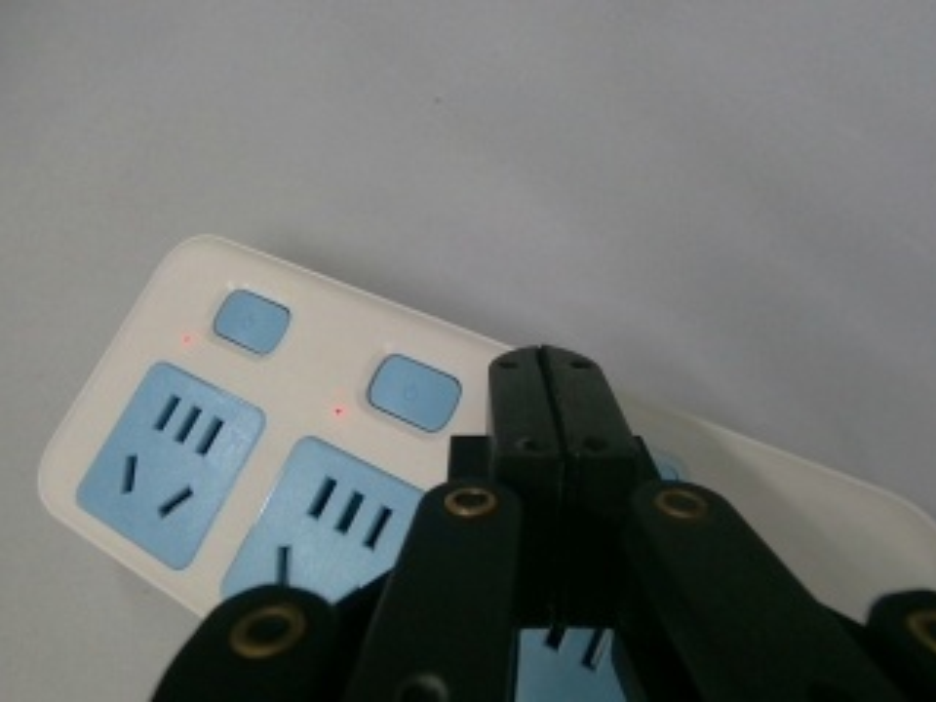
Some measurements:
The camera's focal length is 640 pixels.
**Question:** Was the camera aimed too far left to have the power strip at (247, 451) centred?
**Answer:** No

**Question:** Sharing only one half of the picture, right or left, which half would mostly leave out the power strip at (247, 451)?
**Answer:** Right

